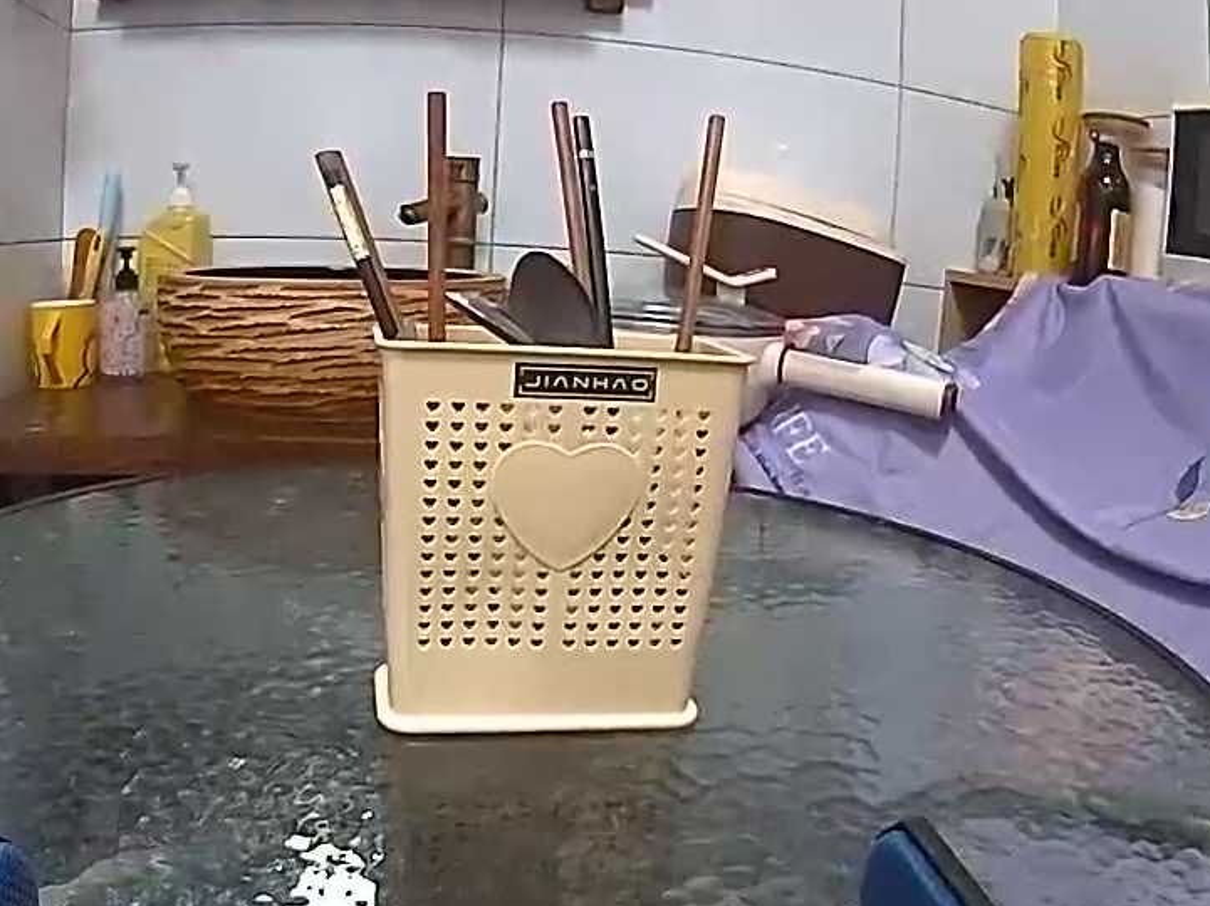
> how wide would u say the beige plastic utensil holder seen at (552, 489) is
(1) 130 mm
(2) 38 mm
(3) 20 mm
(4) 70 mm
1
> Find the distance between the beige plastic utensil holder seen at (552, 489) and the camera.
(1) 378 mm
(2) 269 mm
1
